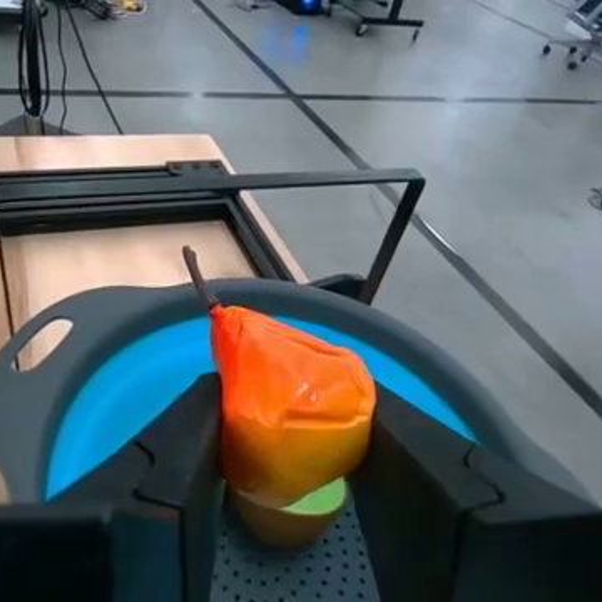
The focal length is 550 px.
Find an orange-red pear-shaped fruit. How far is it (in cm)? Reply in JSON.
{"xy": [288, 402], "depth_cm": 8.3}
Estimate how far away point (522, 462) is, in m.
0.219
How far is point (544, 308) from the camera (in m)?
1.999
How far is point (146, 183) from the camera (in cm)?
50.7
